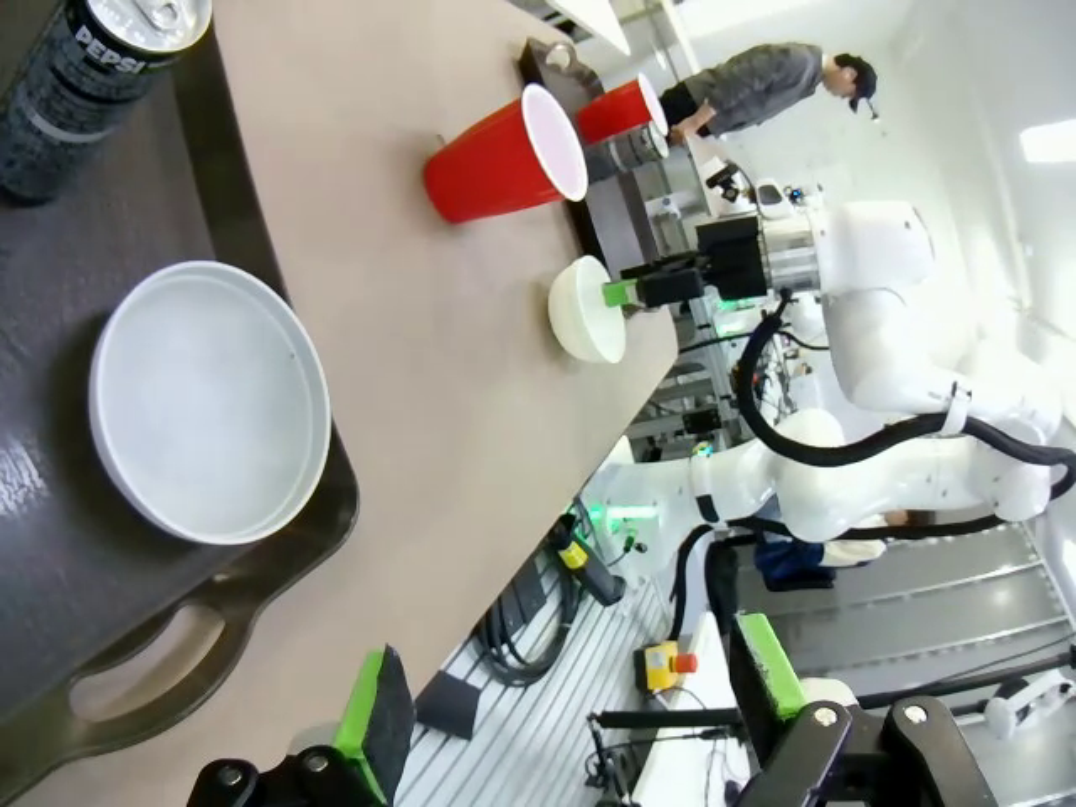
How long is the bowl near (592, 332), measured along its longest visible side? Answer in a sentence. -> I'd say 4.2 inches.
